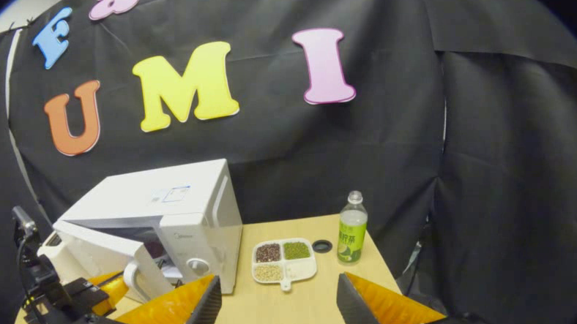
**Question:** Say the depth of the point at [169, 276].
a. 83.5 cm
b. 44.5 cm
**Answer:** b.

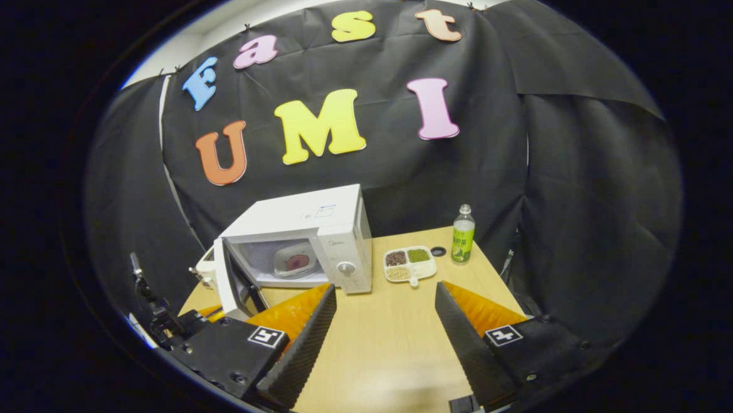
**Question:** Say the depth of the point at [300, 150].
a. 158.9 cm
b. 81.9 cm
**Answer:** b.

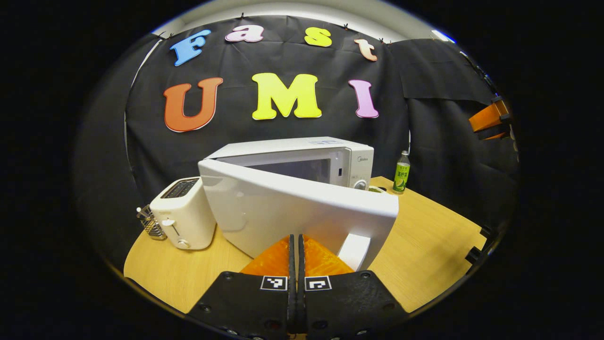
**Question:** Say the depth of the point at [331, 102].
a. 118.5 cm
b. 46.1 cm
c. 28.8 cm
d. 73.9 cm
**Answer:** d.

